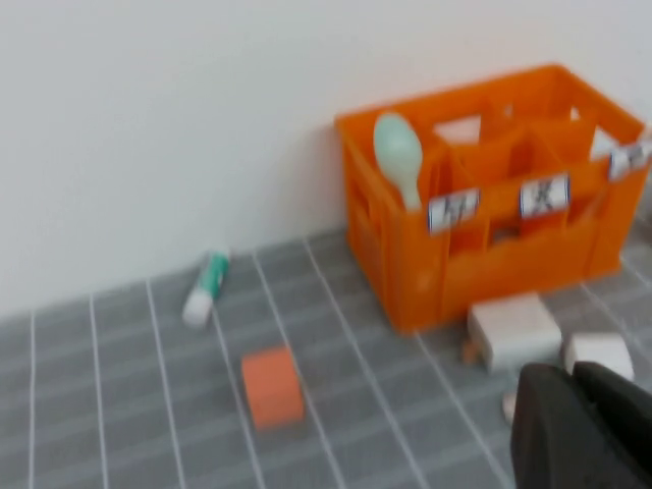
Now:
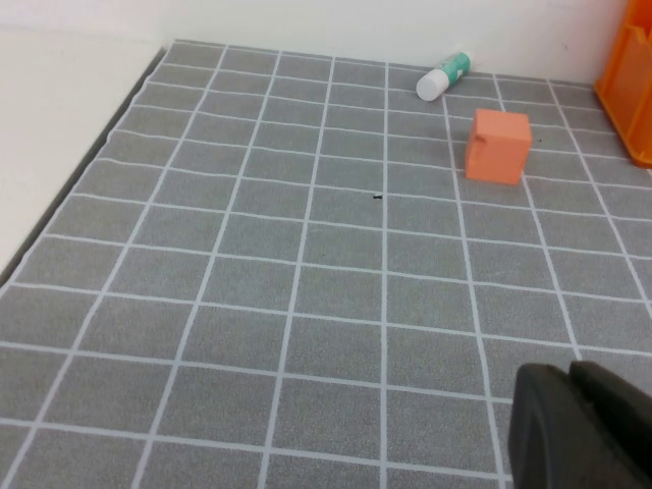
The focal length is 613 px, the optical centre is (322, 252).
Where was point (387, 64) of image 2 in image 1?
[149, 282]
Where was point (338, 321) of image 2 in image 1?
out of view
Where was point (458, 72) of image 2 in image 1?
[219, 279]
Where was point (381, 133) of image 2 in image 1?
[163, 403]
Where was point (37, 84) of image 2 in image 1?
out of view
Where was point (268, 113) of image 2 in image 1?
[40, 425]
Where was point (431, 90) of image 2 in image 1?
[198, 320]
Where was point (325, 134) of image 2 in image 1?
[106, 430]
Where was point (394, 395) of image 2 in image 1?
out of view
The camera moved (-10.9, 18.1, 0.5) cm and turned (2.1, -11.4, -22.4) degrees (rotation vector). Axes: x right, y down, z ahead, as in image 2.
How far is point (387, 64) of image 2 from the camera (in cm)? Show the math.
Same point in image 1: (149, 282)
Lens distortion: small
Corrected for the turn = (149, 282) rotated by (-2.1, 11.4, 22.4) degrees = (270, 260)
Parallax in y = 260 - 64 = 196 px
Pixels from centre = 260 - 252 = 8 px
Depth = (focal length * move down - pixels from centre * move ahead) / parallax = (613 * 18.1 - 8 * 0.5) / 196 = (11095.3 - 4) / 196 = 11091.3 / 196 = 56.6 cm
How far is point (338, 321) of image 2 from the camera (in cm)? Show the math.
Same point in image 1: out of view, so can't triangulate
Estimated depth: about 31.8 cm
